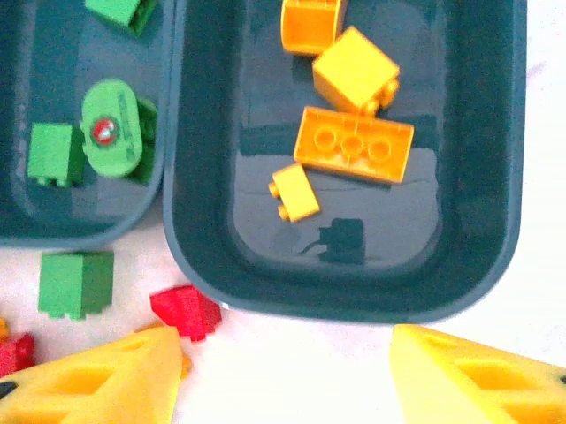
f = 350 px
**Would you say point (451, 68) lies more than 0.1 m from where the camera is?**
yes

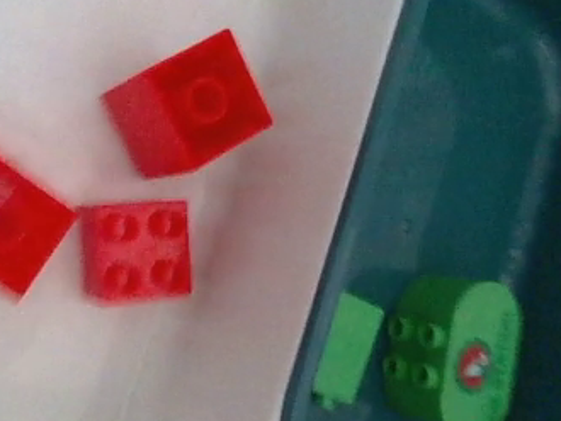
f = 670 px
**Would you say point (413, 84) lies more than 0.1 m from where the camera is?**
yes

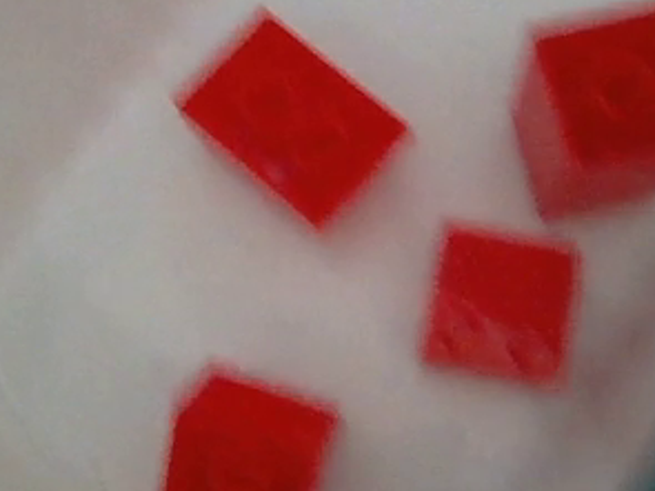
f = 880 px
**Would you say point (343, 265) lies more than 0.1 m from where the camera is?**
yes

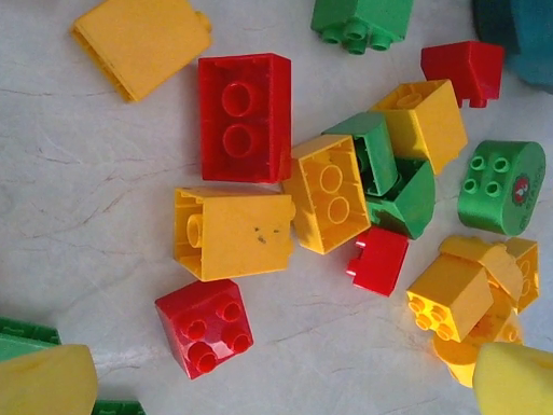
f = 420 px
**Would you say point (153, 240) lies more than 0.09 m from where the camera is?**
yes

